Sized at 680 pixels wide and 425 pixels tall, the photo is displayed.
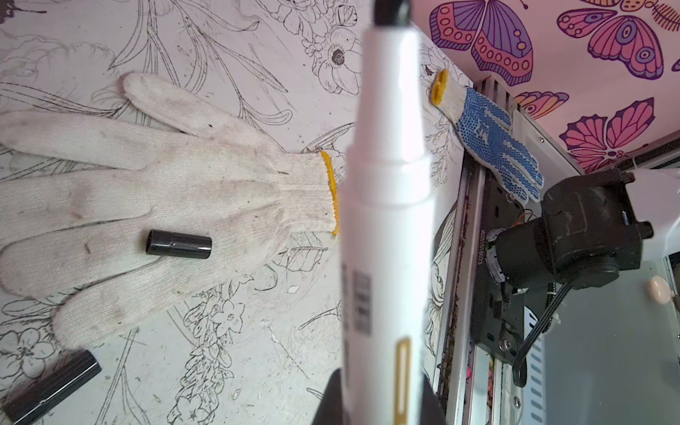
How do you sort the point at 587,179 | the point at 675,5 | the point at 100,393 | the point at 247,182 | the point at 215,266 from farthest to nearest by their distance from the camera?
the point at 675,5 → the point at 587,179 → the point at 247,182 → the point at 215,266 → the point at 100,393

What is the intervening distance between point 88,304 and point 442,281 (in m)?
0.279

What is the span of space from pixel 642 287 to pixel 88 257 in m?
0.800

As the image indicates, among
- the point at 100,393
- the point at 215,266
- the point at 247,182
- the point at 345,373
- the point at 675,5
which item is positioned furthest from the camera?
the point at 675,5

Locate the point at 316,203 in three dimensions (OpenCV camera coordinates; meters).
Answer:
(-0.018, -0.008, 0.312)

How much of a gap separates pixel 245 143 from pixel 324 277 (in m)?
0.115

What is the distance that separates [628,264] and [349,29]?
35.8 centimetres

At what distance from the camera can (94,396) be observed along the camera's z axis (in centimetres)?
20.7

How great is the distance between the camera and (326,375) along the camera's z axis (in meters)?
0.273

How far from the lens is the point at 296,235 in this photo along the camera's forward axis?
0.296 metres

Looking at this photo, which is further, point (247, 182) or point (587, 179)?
point (587, 179)

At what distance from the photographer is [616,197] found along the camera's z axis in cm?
29.7

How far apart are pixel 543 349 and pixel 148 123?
17.41 inches

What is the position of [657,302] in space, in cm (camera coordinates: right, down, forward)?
(57.8, 15.3, 62.9)

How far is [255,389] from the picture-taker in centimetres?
24.7

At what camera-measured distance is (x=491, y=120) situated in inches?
20.22

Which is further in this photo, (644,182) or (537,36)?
(537,36)

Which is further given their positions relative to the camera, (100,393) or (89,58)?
(89,58)

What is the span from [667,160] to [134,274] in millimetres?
754

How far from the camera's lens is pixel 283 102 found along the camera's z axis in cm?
33.0

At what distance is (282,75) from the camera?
13.37 inches

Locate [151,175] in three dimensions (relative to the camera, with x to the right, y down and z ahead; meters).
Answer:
(-0.118, -0.023, 0.248)

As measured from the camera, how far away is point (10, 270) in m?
0.202
